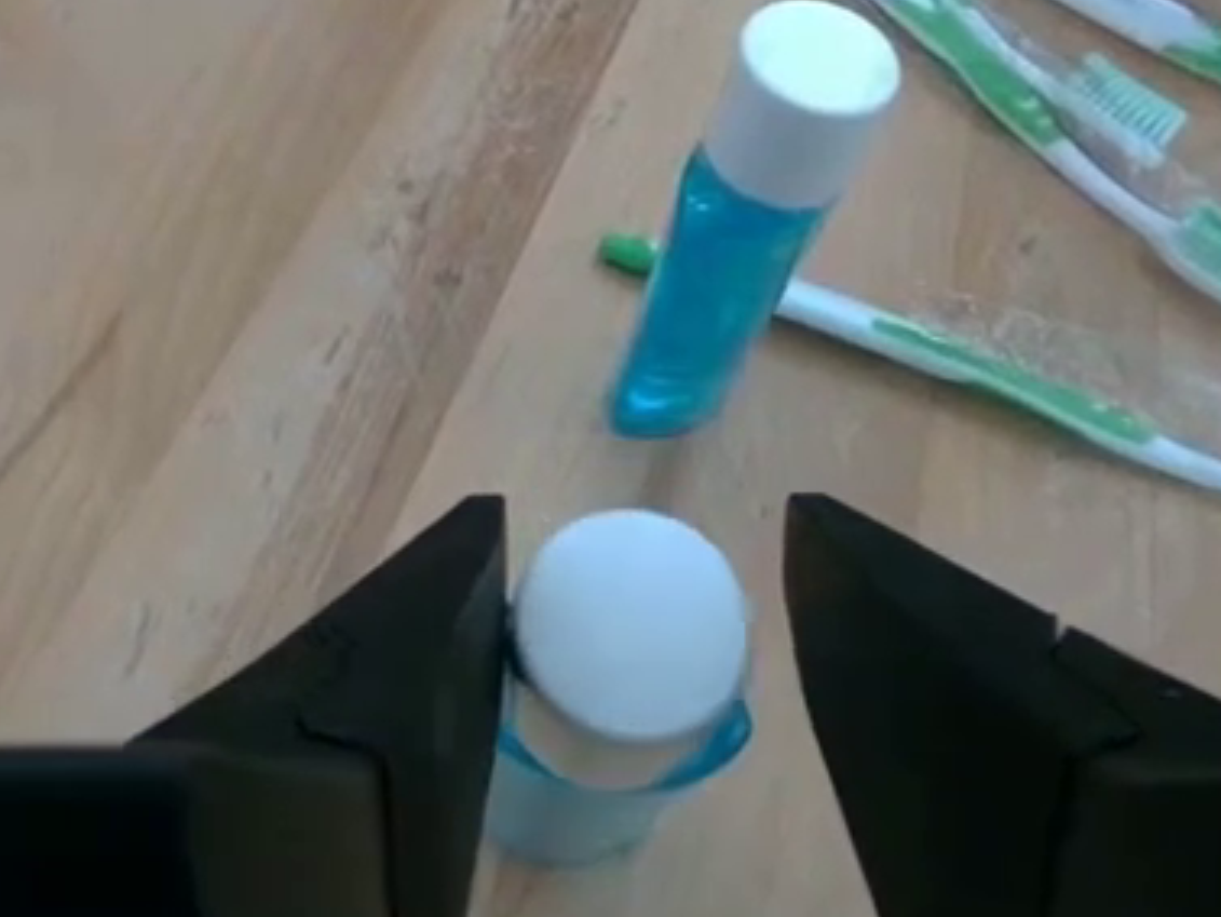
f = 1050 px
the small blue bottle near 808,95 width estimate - 2 centimetres
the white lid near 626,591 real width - 2 centimetres
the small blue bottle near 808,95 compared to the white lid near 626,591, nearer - the white lid
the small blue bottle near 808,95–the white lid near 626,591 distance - 7 centimetres
